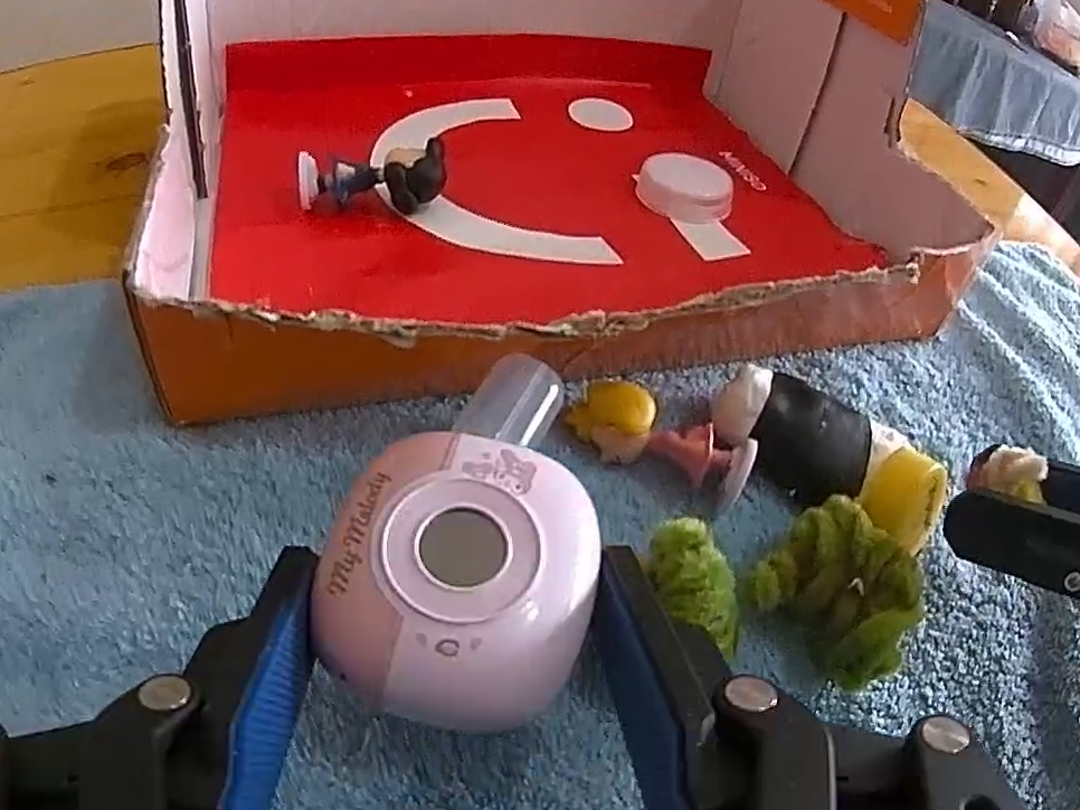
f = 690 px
Input: Estimate the rounded pink gadget near (456, 610)'s real width, not how big it looks in the image. Roughly is fine.
Output: Close to 0.04 m.
